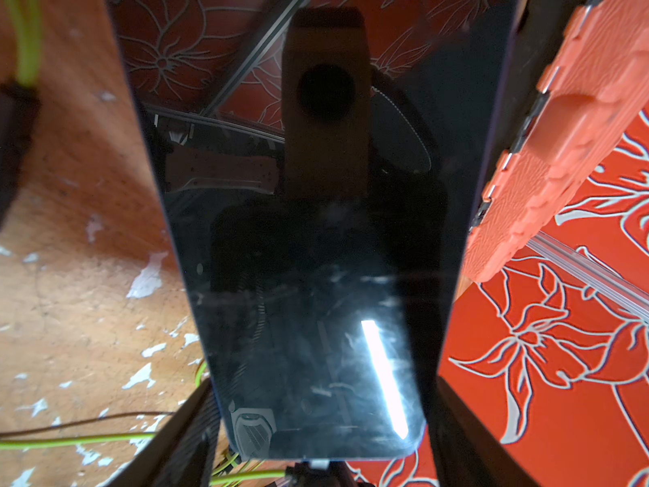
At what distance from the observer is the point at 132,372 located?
0.374ft

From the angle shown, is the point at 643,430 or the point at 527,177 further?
the point at 643,430

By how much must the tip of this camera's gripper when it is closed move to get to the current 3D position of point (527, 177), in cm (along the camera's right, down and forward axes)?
(11.8, -8.3, 6.1)

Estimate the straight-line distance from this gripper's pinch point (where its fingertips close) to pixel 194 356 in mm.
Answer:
73

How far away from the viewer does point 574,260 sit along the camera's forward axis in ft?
2.129

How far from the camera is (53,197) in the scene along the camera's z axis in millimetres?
63

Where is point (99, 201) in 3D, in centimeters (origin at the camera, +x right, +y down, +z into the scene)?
(-5.9, -1.0, 7.0)

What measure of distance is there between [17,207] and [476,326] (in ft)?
2.554

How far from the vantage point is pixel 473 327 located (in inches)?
26.56

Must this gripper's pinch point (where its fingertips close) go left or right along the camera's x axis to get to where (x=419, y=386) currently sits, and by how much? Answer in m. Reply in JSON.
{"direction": "right", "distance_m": 0.030}

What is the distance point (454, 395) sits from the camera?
84mm

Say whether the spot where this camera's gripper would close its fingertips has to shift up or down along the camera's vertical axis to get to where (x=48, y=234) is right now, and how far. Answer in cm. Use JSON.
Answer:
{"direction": "up", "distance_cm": 5.0}

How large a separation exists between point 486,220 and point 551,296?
633mm

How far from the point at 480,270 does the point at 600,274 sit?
2.088 feet

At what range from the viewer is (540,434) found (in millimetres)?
567

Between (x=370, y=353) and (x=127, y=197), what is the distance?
0.079 m

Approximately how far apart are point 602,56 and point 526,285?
0.686 metres

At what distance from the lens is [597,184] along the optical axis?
0.492 meters

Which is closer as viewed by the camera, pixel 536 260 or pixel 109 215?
pixel 109 215

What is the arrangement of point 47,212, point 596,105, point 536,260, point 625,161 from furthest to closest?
1. point 536,260
2. point 625,161
3. point 596,105
4. point 47,212

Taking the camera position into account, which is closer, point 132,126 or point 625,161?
point 132,126

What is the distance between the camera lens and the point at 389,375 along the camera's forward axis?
82 mm

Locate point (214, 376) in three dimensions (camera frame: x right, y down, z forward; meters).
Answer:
(-0.033, 0.037, 0.082)

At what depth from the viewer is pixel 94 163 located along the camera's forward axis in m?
0.065

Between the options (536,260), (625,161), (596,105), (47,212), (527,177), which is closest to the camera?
(47,212)

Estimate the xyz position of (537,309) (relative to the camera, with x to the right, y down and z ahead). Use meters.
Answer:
(0.492, 0.142, 0.646)

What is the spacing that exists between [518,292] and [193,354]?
75.8 cm
